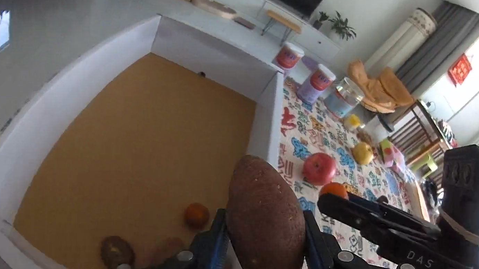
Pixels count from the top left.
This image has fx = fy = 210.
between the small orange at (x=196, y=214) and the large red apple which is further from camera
the large red apple

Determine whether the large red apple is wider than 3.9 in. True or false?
false

